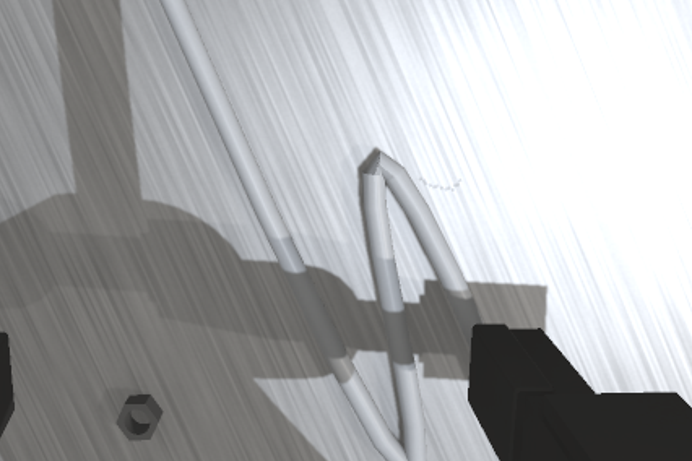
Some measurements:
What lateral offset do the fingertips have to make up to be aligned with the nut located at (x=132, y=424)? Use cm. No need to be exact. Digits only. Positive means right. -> -3
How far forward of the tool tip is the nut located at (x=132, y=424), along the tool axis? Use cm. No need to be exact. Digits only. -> 2
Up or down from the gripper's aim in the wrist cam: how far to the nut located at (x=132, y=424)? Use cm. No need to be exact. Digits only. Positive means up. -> -3
